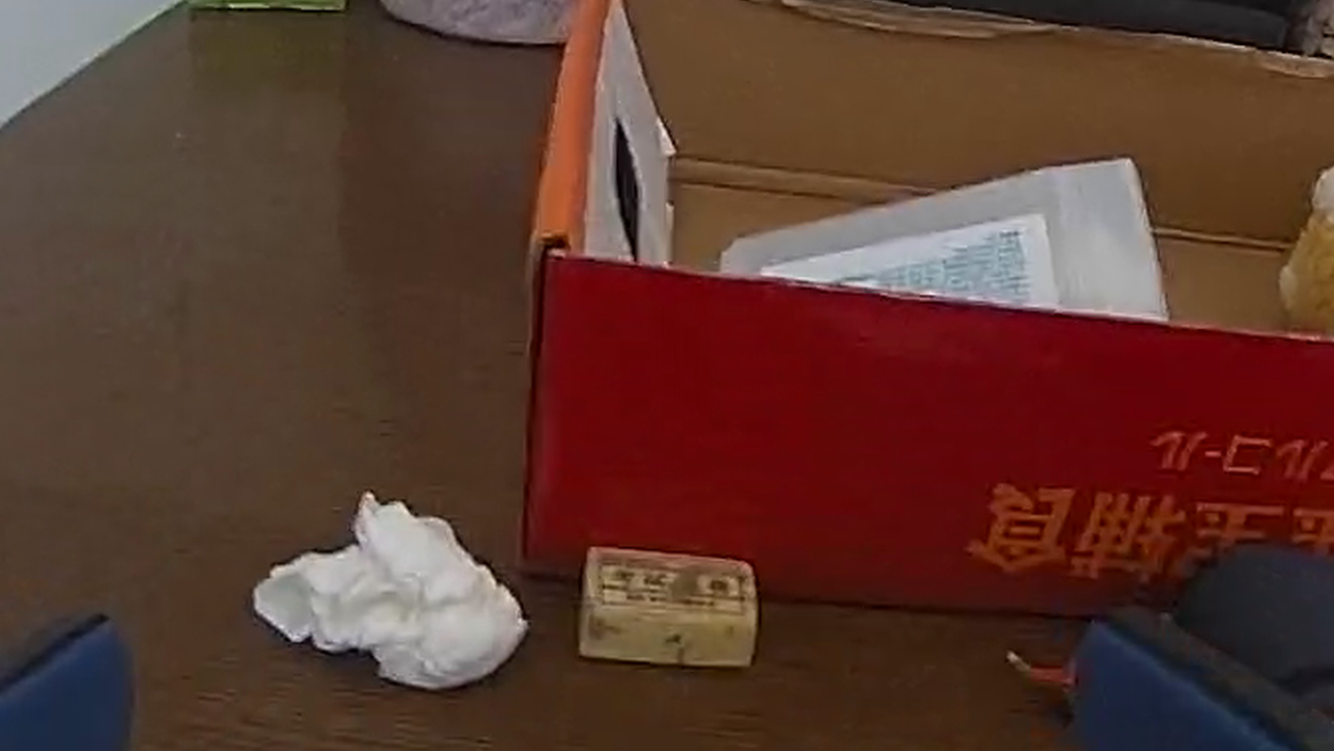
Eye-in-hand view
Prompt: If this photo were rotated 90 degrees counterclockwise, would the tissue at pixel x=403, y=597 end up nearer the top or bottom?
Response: bottom

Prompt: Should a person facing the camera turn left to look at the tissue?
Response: no

